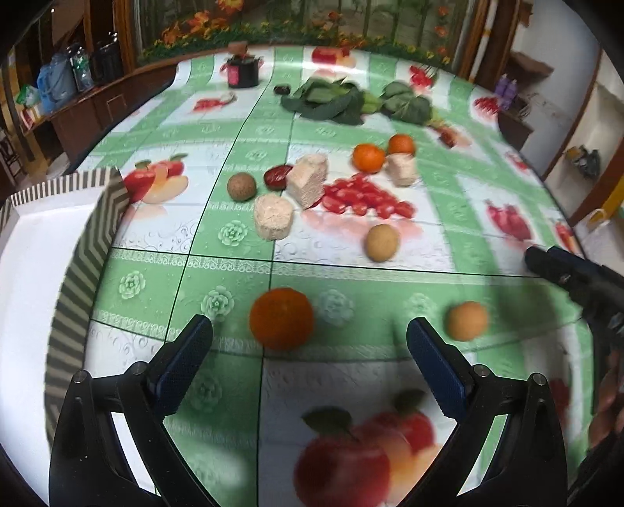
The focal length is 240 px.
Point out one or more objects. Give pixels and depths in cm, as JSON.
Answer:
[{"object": "small tan fruit", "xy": [467, 321], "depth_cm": 11.8}, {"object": "orange", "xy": [282, 319], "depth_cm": 10.7}, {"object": "dark cup", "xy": [244, 72], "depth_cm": 31.3}]

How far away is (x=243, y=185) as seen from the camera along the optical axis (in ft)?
0.55

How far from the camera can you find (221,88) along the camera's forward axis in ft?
1.13

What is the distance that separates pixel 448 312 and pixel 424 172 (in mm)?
159

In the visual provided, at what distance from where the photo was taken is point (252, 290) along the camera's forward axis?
140mm

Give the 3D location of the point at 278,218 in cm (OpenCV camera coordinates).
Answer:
(-2.0, -2.4, 15.3)

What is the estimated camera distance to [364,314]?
0.14 meters

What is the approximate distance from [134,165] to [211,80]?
31.6 cm

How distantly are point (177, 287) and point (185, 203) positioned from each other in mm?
76

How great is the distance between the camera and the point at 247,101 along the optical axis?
0.994 feet

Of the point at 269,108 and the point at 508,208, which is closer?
the point at 508,208

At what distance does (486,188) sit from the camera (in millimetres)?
238

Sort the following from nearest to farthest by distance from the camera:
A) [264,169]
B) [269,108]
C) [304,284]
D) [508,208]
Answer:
[304,284]
[264,169]
[508,208]
[269,108]

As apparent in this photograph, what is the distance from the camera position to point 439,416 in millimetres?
101

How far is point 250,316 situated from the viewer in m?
0.11

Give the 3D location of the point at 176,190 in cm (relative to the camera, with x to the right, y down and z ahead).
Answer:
(-11.6, -5.6, 18.2)

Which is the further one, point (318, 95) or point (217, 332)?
point (318, 95)

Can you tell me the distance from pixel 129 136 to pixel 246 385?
356mm
